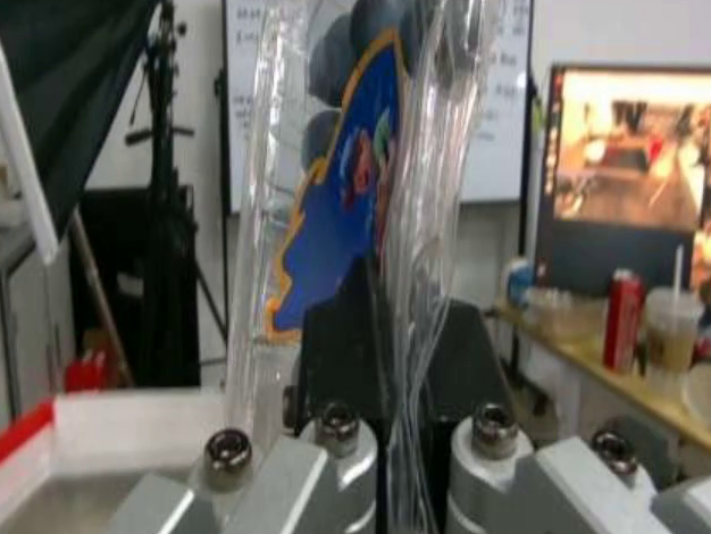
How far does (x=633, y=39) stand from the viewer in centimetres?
280.7

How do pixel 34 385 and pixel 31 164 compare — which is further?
pixel 34 385

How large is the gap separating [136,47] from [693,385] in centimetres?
121.7

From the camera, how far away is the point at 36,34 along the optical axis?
3.247 feet

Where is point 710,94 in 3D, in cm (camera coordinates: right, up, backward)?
(69.7, 25.4, -110.0)

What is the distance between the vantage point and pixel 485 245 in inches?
123.99

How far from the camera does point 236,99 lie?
2.33 m

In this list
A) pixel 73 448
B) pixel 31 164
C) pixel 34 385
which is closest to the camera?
pixel 73 448

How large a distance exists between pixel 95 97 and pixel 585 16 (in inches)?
94.94

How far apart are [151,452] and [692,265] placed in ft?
3.86

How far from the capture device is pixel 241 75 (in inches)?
90.96

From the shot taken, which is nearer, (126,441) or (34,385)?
(126,441)

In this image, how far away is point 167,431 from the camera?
28.5cm

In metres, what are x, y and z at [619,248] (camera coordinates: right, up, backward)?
(0.559, 0.030, -1.185)

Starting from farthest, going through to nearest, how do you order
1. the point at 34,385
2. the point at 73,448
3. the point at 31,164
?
the point at 34,385 → the point at 31,164 → the point at 73,448

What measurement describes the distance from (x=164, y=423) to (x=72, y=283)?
2481 millimetres

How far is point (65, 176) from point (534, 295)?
1.02 metres

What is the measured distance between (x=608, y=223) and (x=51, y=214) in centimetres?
112.6

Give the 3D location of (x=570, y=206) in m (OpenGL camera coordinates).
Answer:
(0.463, 0.098, -1.204)

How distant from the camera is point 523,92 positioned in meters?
2.74

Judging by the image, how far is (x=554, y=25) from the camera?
2694 mm

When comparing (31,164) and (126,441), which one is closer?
(126,441)

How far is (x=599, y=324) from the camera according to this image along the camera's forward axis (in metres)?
1.25
